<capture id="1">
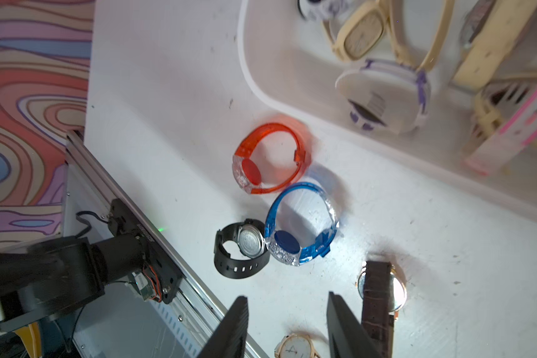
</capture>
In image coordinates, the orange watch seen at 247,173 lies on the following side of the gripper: left.
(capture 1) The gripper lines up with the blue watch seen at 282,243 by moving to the left.
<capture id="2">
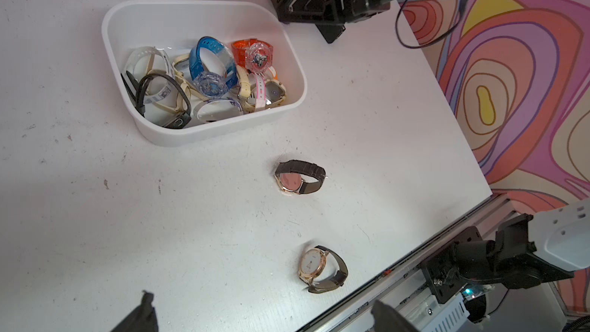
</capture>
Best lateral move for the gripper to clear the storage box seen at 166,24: right.
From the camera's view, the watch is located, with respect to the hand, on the right.
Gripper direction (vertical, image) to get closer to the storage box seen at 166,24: up.
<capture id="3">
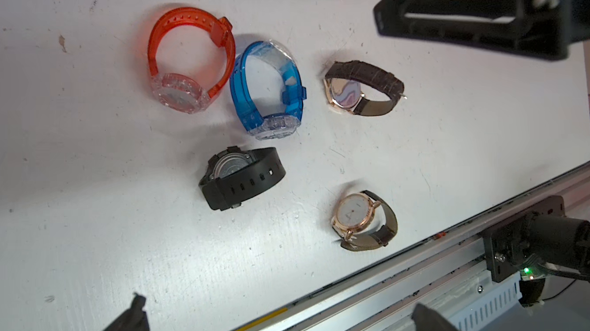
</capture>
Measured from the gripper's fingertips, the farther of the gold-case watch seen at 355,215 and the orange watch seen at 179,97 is the gold-case watch.
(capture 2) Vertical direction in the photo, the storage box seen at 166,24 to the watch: down.
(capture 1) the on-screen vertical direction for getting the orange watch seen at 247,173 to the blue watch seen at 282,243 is down
